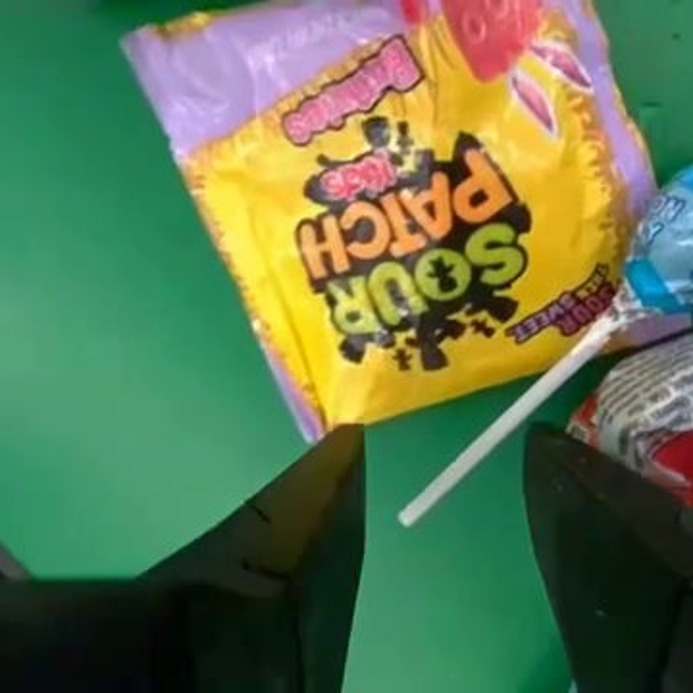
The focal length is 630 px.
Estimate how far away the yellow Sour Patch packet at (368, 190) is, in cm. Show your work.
Physical size ≈ 7.3 cm
Opposite edges: (214, 238), (624, 113)
Size in pixels = √((624 − 214)² + (238 − 113)²) = 429 px
Distance = focal length × physical size / size in pixels = 630 × 7.3 / 429 = 10.7 cm
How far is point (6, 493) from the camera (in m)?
0.16
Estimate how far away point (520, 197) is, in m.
0.10
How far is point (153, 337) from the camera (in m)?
0.14
